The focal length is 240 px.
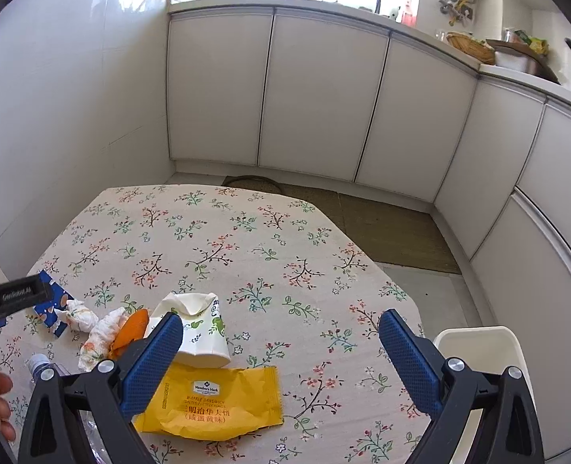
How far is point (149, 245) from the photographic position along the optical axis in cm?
30.9

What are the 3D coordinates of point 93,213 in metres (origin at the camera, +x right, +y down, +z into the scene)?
(-0.359, -0.041, 0.354)

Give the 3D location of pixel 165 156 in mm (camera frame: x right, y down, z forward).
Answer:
(-510, -332, 925)

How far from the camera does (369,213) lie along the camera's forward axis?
0.959 metres

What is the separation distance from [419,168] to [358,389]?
94.2 cm

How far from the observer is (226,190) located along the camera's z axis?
433mm

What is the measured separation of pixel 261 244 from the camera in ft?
1.134

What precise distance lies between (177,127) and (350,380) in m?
1.020

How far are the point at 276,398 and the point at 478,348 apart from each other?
0.344m

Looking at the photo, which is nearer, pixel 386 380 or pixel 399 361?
pixel 399 361

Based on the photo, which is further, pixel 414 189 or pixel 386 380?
pixel 414 189

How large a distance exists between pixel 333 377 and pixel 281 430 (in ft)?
0.250

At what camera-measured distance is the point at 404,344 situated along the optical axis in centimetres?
8.0

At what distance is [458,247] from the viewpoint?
79.4 cm

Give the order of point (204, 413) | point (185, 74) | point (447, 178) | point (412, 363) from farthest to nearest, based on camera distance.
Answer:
point (447, 178) → point (185, 74) → point (204, 413) → point (412, 363)

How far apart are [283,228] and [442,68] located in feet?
2.882

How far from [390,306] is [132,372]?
309 mm

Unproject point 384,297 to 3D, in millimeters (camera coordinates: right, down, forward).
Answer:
(137, 88, 309)

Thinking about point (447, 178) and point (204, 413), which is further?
point (447, 178)

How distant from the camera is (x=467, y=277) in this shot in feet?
2.316

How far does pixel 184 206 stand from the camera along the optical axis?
14.95 inches

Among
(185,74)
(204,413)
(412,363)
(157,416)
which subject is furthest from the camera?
(185,74)

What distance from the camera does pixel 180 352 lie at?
6.81 inches
